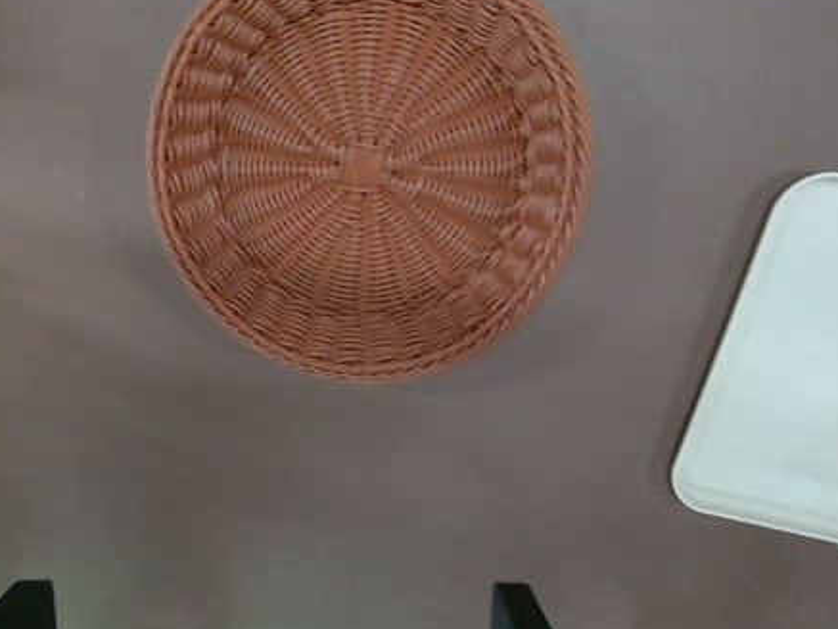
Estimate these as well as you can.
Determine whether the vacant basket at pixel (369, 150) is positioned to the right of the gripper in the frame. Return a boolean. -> True
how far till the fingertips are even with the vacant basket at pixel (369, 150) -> Along the tool axis, the vacant basket at pixel (369, 150) sits beyond the tool tip by 38.8 cm.
